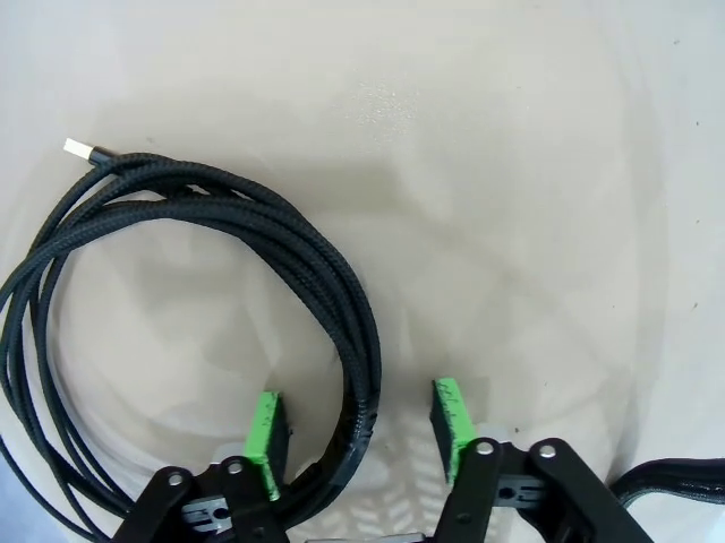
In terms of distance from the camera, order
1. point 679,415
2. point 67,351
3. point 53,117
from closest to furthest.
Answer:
point 53,117 < point 67,351 < point 679,415

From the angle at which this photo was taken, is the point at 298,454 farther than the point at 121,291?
Yes

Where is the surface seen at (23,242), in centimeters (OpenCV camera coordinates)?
(-13.5, -1.3, 12.3)

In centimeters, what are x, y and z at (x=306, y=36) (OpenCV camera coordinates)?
(-1.7, -7.5, 11.3)

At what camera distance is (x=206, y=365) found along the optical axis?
0.146 metres

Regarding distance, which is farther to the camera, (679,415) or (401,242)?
(679,415)

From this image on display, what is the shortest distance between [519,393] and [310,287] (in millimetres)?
102

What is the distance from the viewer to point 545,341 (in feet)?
0.507

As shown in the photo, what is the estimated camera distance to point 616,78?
12.2cm

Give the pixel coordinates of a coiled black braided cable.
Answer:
(216, 294)

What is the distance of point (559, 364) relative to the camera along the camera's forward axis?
15.9 centimetres

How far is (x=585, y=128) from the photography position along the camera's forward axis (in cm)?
12.8

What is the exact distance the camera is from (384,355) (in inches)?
5.90

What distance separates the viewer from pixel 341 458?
142mm

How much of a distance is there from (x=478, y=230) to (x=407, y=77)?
57mm

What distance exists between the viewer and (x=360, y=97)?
12.0 centimetres

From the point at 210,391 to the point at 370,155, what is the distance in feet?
0.352
